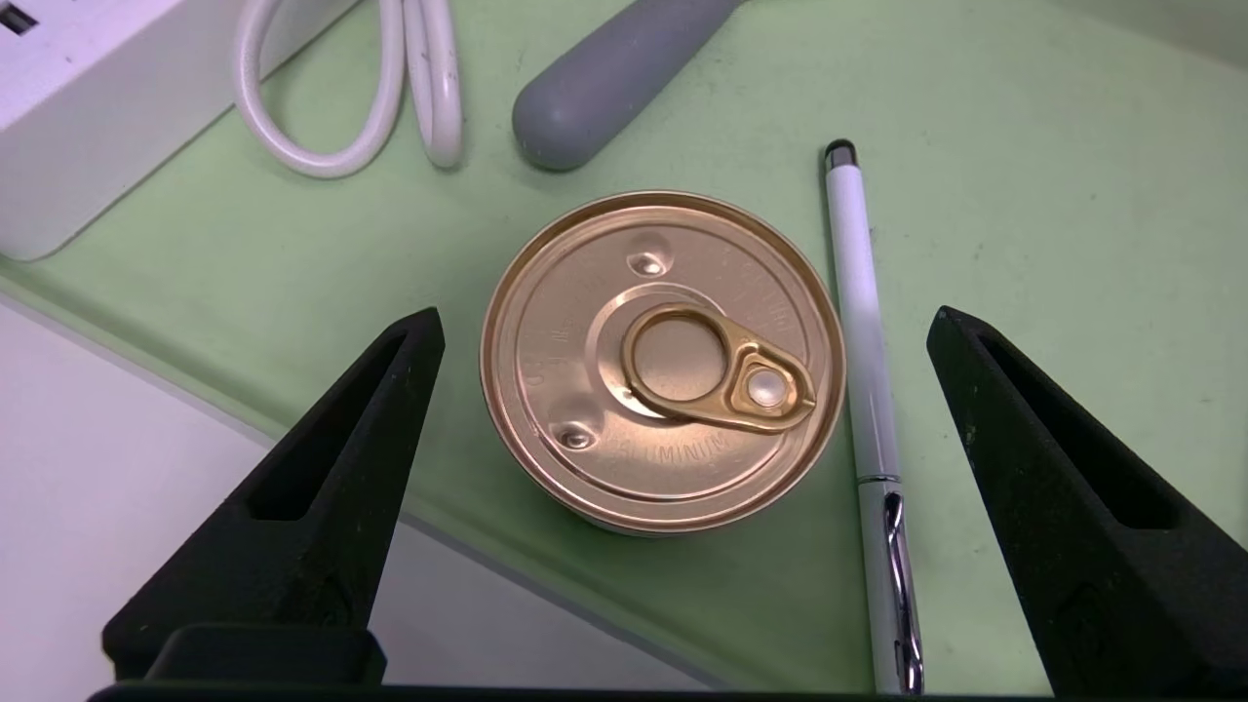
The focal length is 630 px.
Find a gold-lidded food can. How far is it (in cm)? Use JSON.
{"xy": [665, 344], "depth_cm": 11.8}
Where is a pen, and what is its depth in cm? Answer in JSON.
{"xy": [881, 505], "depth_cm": 13.7}
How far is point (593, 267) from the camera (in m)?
0.122
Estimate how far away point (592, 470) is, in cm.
10.9
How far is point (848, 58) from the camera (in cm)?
19.1
